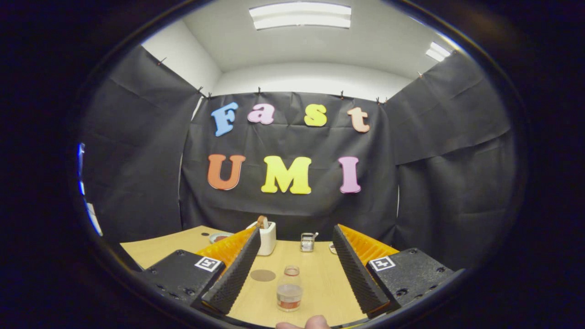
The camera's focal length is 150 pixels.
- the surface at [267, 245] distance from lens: 24 inches
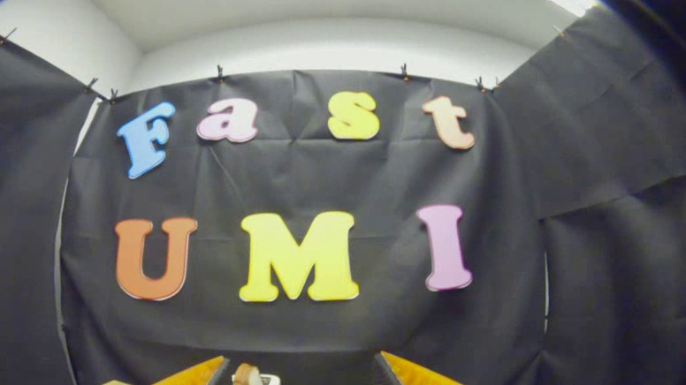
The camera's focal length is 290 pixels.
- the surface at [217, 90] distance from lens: 46 inches
